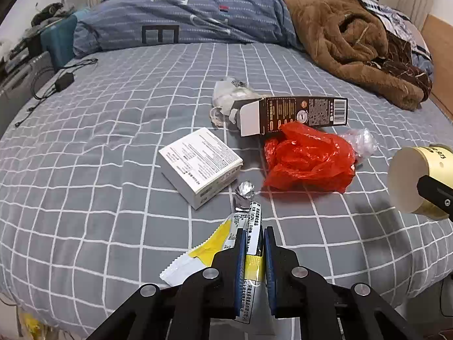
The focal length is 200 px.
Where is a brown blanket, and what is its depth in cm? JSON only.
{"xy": [347, 44], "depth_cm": 51.7}
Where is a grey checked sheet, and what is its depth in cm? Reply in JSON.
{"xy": [92, 156], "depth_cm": 22.7}
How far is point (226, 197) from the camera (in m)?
0.234
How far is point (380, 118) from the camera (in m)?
0.428
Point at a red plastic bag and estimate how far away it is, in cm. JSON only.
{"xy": [308, 159], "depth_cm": 19.9}
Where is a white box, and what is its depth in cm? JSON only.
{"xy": [200, 166], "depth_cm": 20.3}
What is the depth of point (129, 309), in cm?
5.0
